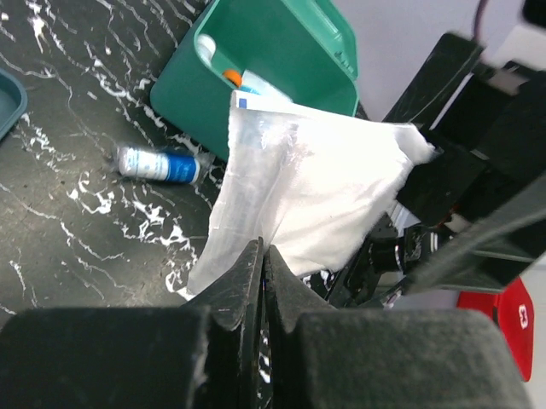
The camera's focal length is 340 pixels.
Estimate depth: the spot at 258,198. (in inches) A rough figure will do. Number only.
6
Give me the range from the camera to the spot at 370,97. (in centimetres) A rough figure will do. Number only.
72
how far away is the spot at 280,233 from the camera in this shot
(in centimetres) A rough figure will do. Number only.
15
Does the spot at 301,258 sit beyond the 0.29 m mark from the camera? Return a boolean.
False
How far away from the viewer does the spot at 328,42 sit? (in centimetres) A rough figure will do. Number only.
55
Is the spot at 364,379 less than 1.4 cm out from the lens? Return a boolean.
False
